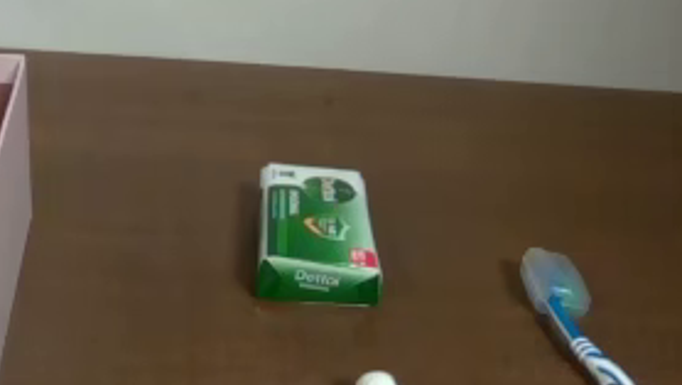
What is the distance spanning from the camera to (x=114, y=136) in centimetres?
49.1

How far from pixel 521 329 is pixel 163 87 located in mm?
300

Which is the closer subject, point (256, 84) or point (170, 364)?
point (170, 364)

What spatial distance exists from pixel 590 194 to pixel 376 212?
0.463ft

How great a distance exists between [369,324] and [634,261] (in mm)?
168

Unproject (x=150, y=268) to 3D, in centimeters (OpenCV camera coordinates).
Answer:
(-9.4, 3.8, 38.7)

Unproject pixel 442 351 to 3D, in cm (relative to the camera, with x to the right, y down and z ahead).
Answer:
(4.3, 7.0, 37.5)

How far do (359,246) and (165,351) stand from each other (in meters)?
0.105

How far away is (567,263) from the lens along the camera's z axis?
1.412ft

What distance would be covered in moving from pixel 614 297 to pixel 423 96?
0.232 metres

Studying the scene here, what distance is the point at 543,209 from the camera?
50.0cm

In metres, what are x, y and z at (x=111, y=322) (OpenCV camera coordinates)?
(-0.103, 0.059, 0.349)

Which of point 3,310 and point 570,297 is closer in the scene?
point 3,310

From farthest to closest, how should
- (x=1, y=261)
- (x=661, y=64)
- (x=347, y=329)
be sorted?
(x=661, y=64) → (x=347, y=329) → (x=1, y=261)

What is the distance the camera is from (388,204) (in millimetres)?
476

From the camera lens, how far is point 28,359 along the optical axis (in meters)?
0.320

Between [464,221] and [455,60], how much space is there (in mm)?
220

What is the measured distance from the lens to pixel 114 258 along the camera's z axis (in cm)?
38.7

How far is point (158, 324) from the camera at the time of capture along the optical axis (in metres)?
0.353

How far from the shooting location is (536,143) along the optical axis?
57.9cm

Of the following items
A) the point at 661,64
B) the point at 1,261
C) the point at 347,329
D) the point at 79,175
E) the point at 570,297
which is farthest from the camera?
the point at 661,64

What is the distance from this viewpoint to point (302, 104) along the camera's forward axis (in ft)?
1.881

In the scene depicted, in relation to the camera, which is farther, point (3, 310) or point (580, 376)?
point (580, 376)
